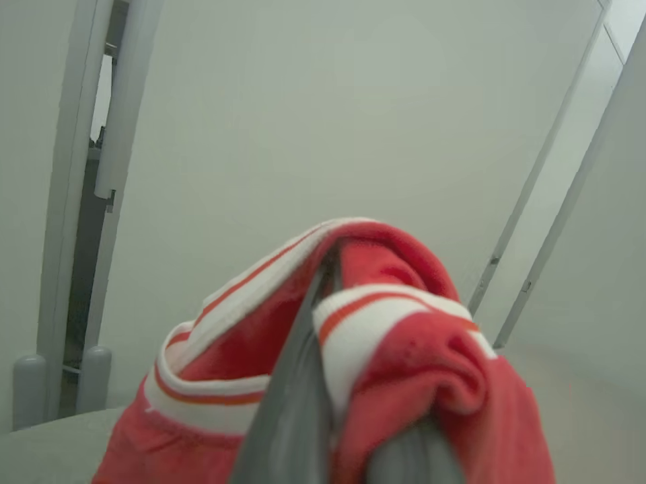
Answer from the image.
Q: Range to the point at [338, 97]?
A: About 57.8 centimeters
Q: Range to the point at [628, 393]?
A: About 73.5 centimeters
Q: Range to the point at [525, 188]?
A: About 102.7 centimeters
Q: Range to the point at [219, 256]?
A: About 58.7 centimeters
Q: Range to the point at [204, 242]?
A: About 56.5 centimeters
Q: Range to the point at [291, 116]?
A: About 55.0 centimeters
